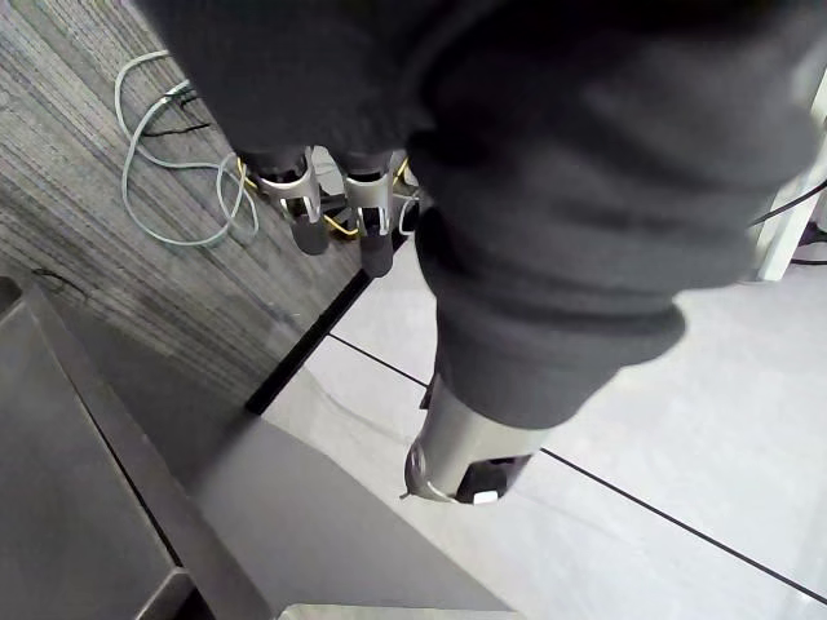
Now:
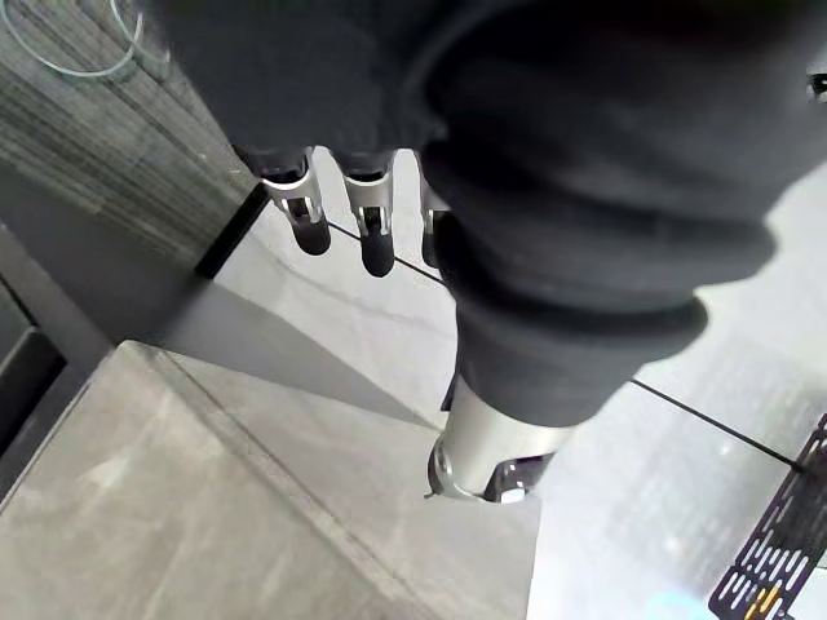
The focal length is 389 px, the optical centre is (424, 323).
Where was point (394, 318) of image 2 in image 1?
hidden
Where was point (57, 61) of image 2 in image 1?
[162, 232]
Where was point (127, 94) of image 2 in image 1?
[215, 257]
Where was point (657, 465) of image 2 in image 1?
out of view
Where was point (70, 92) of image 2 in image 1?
[168, 256]
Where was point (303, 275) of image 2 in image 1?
[351, 413]
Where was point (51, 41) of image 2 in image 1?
[159, 218]
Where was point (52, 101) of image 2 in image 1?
[152, 264]
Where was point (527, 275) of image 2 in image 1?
on the gripper
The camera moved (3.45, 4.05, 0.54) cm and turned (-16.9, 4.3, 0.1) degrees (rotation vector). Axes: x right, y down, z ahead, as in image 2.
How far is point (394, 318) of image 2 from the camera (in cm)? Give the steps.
In image 1: hidden, so can't triangulate
Estimated depth ≈ 64.2 cm
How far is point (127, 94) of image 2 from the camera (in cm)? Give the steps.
In image 1: (215, 257)
Lens distortion: small
With the camera's turn undone = (215, 257) rotated by (16.9, -4.3, -0.1) degrees = (150, 123)
Disparity in y = 123 - 94 = 29 px
Pixels from centre = 123 - 323 = -200 px
Depth = (focal length * move down - pixels from centre * move ahead) / disparity = (389 * 4.05 - (-200) * 0.54) / 29 = (1575.45 - (-108)) / 29 = 1683.45 / 29 = 58.1 cm
